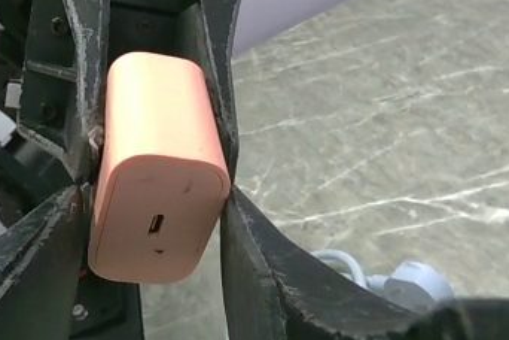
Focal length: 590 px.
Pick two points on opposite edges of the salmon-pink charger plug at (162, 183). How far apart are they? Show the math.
True span ≈ 5.7 cm
Edge pixels: (152, 282), (177, 58)
Span in the image = √((177 − 152)² + (282 − 58)²) = 225 px
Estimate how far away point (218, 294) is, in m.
0.441
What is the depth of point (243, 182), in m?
0.531
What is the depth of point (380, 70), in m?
0.566
